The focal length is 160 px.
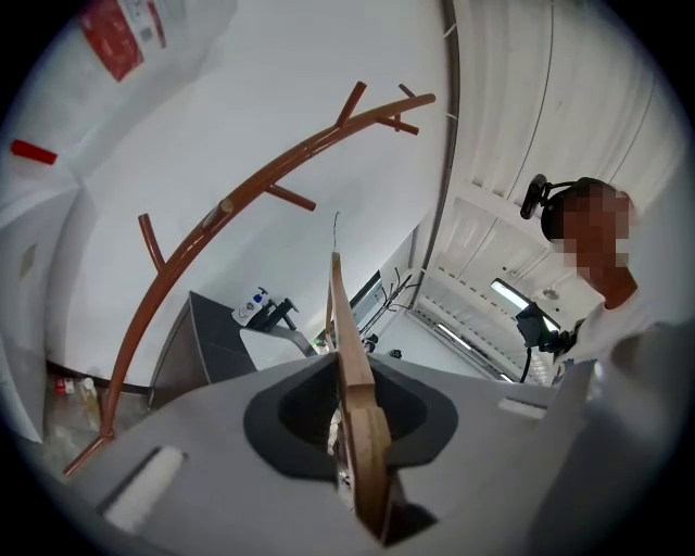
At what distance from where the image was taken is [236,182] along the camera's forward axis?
393mm

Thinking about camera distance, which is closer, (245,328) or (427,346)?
(245,328)

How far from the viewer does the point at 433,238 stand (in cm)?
224.5

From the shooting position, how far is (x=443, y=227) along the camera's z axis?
6.430 feet

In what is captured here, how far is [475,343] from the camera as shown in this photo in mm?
3659

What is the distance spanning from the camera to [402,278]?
10.070 feet

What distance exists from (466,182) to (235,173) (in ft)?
6.293

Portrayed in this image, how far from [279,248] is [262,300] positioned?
0.224 m

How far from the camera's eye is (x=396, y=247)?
1.543m

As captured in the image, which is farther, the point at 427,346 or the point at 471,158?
the point at 427,346

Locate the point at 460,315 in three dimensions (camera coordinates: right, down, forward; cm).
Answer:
(285.0, 99.0, 355.1)

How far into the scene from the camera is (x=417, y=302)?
448.3 centimetres

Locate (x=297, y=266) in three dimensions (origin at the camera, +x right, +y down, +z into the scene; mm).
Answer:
(-240, -45, 770)

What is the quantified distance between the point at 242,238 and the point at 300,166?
32.1 cm

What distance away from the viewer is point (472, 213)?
1.585 m

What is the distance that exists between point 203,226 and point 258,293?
46.1 cm

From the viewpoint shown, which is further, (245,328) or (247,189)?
(245,328)
